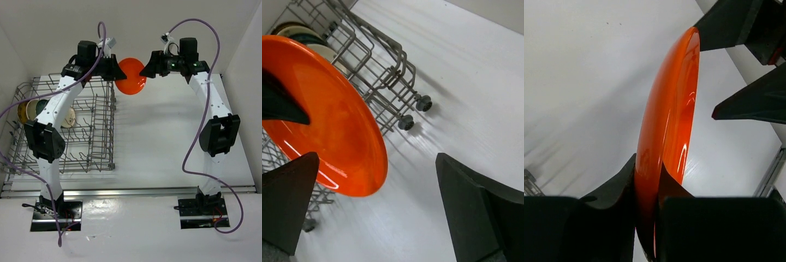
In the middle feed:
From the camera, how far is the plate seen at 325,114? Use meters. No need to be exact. 0.17 m.
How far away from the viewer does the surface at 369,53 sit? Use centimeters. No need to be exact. 56 cm.
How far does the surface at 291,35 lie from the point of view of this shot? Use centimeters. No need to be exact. 55 cm.
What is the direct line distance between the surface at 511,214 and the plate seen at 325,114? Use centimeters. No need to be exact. 15 cm.
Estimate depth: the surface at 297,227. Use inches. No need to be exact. 4 in.
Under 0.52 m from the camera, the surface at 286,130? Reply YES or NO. YES.
